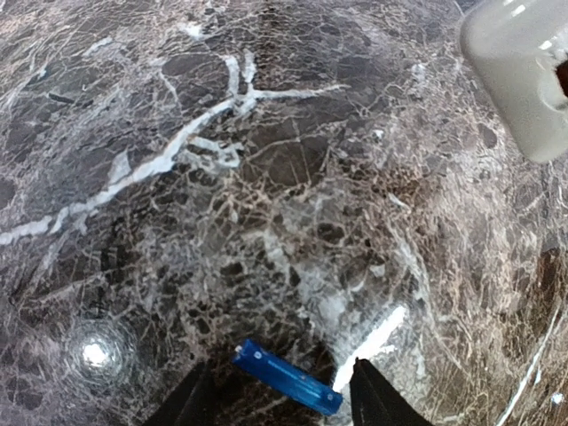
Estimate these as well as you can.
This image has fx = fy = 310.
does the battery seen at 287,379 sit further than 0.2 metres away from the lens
No
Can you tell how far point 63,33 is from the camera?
Close to 0.111 metres.
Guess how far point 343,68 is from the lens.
Maybe 0.132 metres.
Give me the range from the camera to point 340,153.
About 0.122 metres from the camera.
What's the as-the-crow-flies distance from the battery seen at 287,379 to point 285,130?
0.093 metres or so.
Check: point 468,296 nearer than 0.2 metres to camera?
Yes
